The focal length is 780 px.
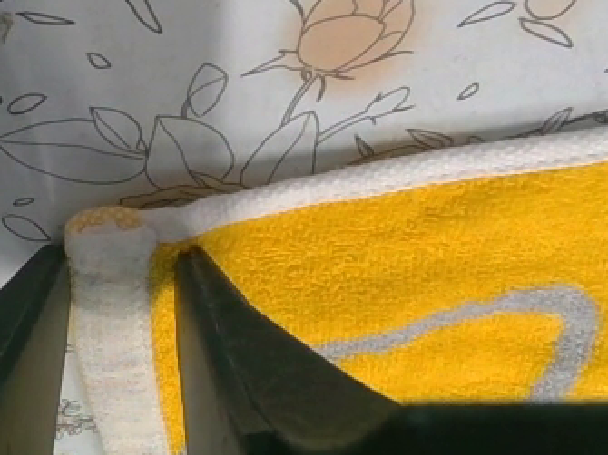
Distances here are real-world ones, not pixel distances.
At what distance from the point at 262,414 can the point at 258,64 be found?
0.067 metres

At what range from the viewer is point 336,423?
0.140 ft

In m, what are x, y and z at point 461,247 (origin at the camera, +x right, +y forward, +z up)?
(0.029, 0.159, -0.003)

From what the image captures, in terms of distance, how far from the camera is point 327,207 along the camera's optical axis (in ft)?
0.476

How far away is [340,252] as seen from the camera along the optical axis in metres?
0.154

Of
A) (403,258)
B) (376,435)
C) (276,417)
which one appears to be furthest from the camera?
(403,258)

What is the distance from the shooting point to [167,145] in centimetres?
13.1

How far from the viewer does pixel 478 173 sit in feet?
0.479

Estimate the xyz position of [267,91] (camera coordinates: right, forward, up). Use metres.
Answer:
(-0.006, 0.127, 0.022)

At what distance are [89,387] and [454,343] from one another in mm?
79

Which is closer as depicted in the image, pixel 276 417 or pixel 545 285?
pixel 276 417

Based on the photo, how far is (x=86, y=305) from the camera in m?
0.148

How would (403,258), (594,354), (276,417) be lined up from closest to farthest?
1. (276,417)
2. (403,258)
3. (594,354)

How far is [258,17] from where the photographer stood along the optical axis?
0.382 ft

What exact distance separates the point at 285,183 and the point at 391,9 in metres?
0.036

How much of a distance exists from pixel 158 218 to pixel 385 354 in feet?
0.211

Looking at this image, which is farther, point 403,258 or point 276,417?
point 403,258

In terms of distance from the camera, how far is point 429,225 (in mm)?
154

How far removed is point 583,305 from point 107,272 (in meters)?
0.099

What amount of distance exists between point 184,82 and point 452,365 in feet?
0.317

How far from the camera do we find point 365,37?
0.404ft

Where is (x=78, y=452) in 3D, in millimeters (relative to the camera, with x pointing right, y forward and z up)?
(-57, 197, -57)
